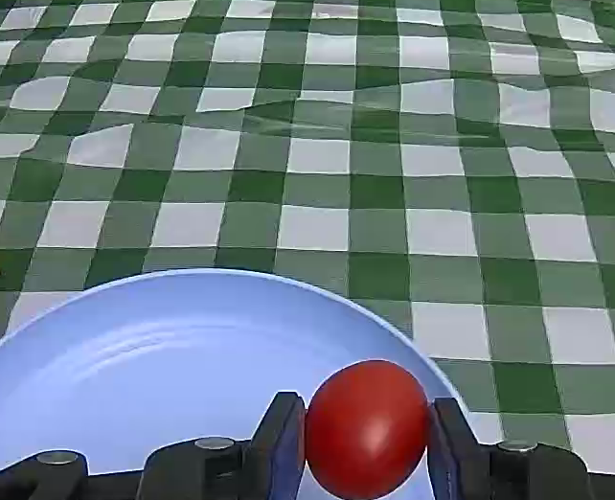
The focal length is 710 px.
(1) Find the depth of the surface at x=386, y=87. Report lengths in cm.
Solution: Estimated at 42.8 cm.
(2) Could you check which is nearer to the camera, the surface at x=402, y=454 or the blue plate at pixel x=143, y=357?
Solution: The surface at x=402, y=454, it seems.
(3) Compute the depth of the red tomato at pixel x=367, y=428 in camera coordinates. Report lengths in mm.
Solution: Its depth is about 127 mm.
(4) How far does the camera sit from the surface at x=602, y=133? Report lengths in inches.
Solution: Roughly 15.8 in from the viewpoint.
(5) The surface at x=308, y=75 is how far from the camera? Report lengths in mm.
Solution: Roughly 443 mm from the viewpoint.
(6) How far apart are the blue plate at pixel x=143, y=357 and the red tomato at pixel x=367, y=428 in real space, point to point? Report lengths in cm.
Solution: My estimate is 17.7 cm.
